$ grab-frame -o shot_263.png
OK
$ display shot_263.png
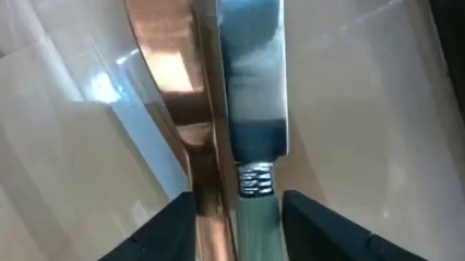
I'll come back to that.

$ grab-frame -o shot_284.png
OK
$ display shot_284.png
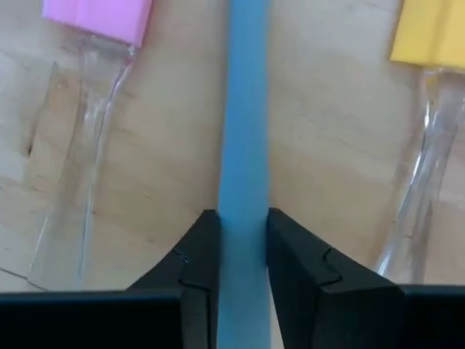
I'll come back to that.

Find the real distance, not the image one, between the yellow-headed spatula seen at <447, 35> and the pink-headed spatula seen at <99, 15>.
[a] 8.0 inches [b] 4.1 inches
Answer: b
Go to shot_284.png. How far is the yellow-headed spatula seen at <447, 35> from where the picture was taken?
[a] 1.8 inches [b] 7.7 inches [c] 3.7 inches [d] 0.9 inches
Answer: c
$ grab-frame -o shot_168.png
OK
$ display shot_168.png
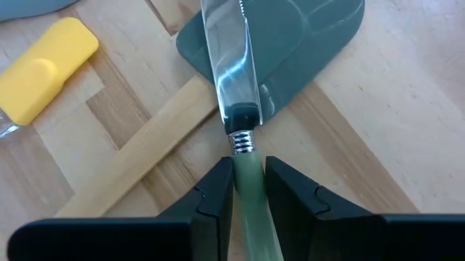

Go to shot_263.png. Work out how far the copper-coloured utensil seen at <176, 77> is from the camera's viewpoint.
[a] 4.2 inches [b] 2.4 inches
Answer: a
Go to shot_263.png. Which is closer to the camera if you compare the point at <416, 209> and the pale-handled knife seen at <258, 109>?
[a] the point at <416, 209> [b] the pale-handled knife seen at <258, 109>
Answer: b
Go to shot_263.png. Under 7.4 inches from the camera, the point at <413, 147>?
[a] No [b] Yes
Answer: b
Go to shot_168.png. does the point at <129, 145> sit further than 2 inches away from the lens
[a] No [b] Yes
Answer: b
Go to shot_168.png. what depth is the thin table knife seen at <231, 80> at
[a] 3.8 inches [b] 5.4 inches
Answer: a
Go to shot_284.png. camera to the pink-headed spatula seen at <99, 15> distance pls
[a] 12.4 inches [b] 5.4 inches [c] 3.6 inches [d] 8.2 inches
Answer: c
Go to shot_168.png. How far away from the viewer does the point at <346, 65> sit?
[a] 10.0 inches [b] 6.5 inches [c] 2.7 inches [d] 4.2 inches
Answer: d
